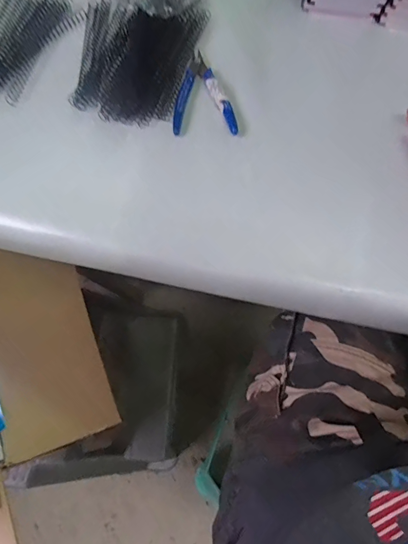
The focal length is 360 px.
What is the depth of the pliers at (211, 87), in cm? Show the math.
Opposite edges: (198, 50), (235, 135)
Actual size parallel to the image plane ~ 10.6 cm
Size in the image = sqrt((235 - 198)**2 + (135 - 50)**2) = 93 px
Depth = focal length * actual size / size in the image = 360 * 10.6 / 93 = 41.0 cm
